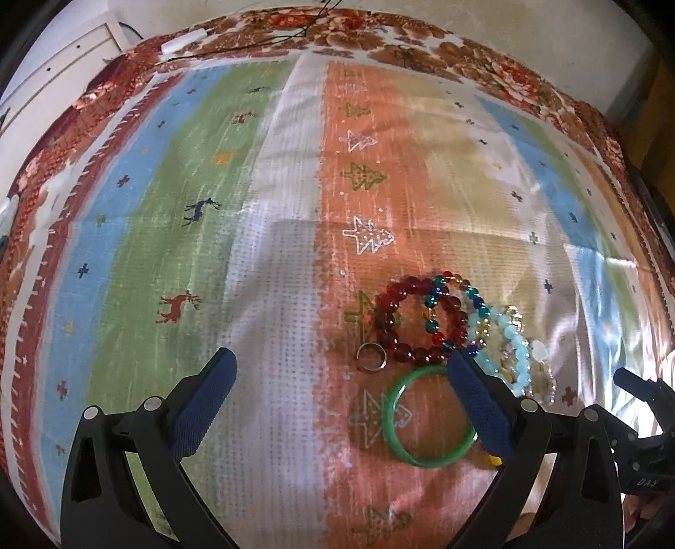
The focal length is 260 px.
How much depth separates the point at [344, 317] from the point at [387, 169]?
2.7 inches
How much depth separates the point at [501, 397] from the point at [192, 80]?
9.7 inches
How much depth separates the point at [311, 426] from the point at [275, 91]?
6.1 inches
The point at [523, 246] — depth?
8.7 inches
Estimate how far the point at [344, 317] lies from the point at [501, 397] in the physical scene.
4.6 inches
